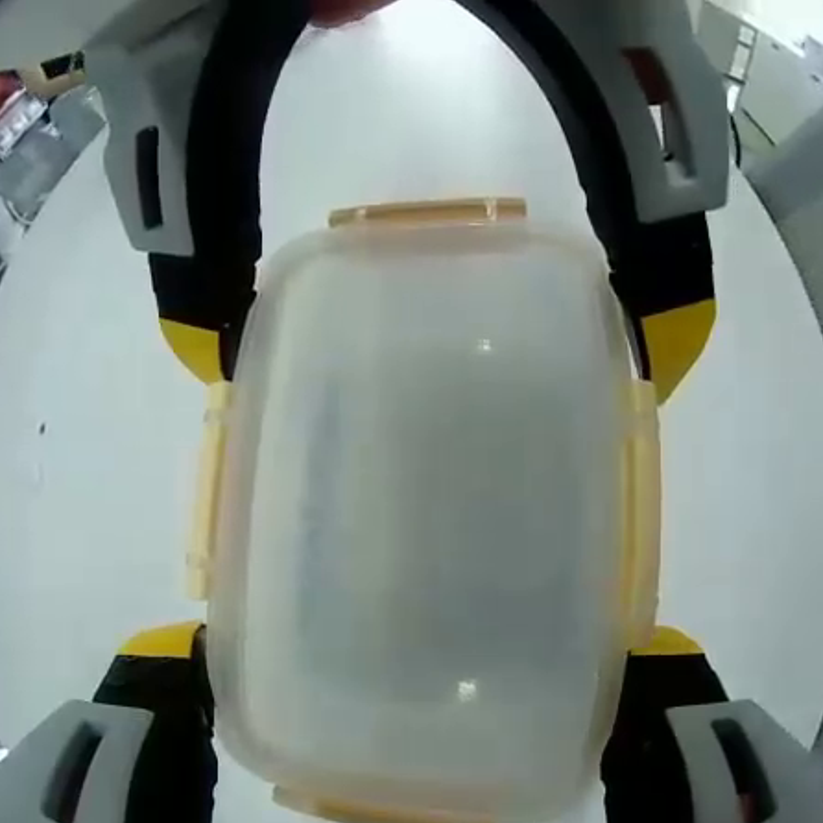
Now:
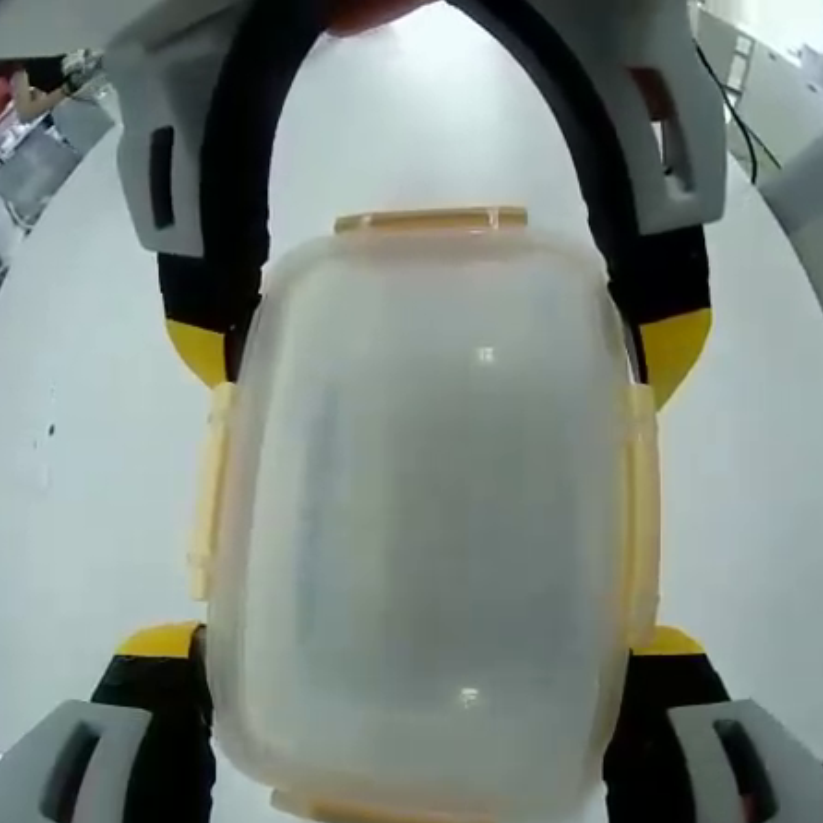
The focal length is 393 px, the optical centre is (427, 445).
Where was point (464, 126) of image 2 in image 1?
[463, 117]
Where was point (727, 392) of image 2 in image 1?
[721, 390]
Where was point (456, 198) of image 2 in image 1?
[450, 190]
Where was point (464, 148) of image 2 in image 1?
[461, 139]
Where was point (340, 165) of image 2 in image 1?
[338, 157]
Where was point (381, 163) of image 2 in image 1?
[378, 155]
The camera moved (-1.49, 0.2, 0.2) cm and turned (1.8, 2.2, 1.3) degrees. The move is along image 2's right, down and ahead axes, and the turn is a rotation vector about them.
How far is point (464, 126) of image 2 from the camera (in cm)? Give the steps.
In image 1: (463, 117)
Lens distortion: too large to triangulate
Depth by eye ~ 22.3 cm
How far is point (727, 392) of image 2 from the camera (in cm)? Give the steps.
In image 1: (721, 390)
Lens distortion: too large to triangulate
Depth by eye ~ 14.7 cm
